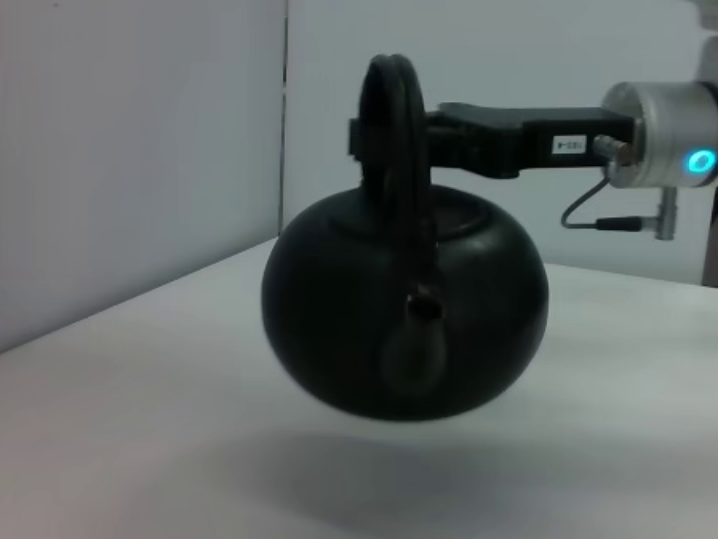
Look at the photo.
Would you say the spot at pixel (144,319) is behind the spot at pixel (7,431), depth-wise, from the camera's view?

Yes

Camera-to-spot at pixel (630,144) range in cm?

46.2 cm

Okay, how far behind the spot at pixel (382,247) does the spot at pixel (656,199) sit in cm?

45.5 cm

